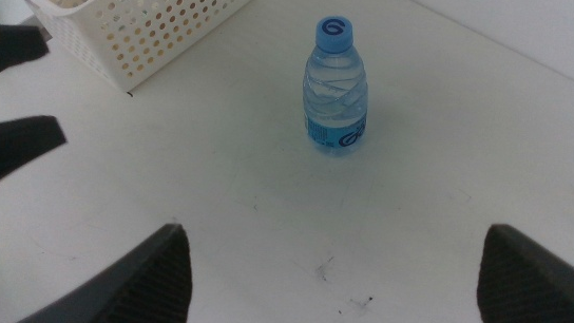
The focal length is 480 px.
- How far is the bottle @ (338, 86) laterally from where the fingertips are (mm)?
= right 19
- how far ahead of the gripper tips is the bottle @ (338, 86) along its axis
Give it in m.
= 0.328
